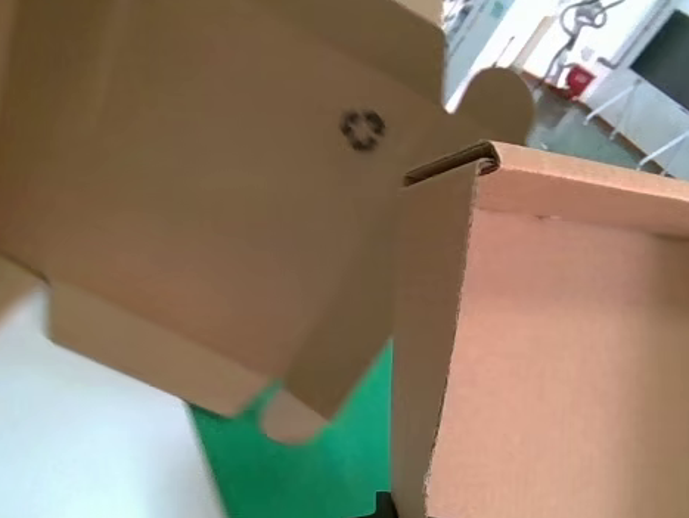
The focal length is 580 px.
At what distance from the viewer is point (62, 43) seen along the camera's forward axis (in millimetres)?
313

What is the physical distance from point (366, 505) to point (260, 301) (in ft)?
0.54

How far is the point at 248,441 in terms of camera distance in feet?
1.29

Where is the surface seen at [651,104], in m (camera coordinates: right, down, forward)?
(3.217, -1.623, 6.022)

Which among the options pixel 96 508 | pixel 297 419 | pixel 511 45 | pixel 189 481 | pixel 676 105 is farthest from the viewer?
pixel 676 105

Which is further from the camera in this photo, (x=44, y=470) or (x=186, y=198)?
(x=186, y=198)

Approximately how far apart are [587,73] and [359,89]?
23.086ft

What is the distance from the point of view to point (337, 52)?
0.31 meters

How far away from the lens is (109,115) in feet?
1.08

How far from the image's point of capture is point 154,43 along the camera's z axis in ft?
1.01

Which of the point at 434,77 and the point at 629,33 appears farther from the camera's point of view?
the point at 629,33

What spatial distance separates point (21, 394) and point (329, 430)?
0.21 meters

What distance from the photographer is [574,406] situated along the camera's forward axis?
201 mm

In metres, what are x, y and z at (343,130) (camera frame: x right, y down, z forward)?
(-0.001, -0.071, 0.329)

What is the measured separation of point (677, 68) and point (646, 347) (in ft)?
22.48

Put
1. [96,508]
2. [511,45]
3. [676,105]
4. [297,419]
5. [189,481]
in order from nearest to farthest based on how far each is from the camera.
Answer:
[96,508] → [189,481] → [297,419] → [511,45] → [676,105]

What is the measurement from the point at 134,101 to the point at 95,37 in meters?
0.04

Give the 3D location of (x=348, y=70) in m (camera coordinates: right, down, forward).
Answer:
(0.003, -0.099, 0.311)

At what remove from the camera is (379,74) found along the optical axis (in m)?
0.31

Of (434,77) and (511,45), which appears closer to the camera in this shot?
(434,77)

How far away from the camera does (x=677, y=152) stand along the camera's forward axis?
5853 millimetres

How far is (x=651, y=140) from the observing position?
19.696ft

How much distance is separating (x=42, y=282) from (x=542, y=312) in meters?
0.34
